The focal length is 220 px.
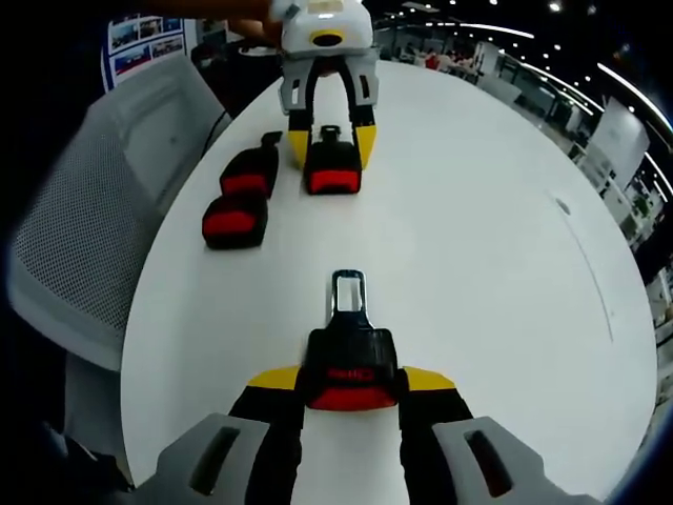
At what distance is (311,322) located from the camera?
149mm

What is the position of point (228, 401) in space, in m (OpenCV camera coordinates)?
(-0.077, 0.094, 0.113)

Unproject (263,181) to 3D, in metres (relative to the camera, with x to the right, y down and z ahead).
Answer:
(-0.073, -0.072, 0.185)

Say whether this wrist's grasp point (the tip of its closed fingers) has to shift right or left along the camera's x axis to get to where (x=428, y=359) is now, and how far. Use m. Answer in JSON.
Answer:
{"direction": "right", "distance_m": 0.055}

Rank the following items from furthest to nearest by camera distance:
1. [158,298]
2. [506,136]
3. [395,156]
[506,136] > [395,156] > [158,298]

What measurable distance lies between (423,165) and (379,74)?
70.0 centimetres

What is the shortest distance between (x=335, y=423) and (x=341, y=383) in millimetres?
43

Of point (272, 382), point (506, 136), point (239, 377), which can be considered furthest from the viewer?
point (506, 136)

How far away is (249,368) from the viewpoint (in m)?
0.128

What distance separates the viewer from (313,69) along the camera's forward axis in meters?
0.167

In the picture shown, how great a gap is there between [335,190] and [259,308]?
12.9 centimetres

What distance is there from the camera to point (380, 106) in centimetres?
37.7

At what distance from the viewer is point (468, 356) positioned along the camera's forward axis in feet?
0.454

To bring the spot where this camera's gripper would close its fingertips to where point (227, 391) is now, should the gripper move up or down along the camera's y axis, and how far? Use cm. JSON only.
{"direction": "down", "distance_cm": 2.6}

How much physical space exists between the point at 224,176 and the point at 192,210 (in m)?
0.061

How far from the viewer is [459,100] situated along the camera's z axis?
21.12 inches

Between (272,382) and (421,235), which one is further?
(421,235)

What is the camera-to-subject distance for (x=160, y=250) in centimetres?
17.0

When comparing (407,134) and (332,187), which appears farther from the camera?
(407,134)

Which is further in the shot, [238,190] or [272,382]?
[238,190]

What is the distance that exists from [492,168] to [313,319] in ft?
1.159

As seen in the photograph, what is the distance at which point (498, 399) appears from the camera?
11.8 centimetres

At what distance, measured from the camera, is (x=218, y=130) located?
0.320 metres

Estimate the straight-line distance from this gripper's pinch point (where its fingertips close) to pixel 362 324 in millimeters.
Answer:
25

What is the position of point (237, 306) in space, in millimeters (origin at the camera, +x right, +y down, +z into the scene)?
(-79, 34, 150)

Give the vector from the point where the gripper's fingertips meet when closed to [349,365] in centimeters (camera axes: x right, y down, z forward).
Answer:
(-0.1, -0.8, -1.9)

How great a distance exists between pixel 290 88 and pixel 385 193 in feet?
0.494
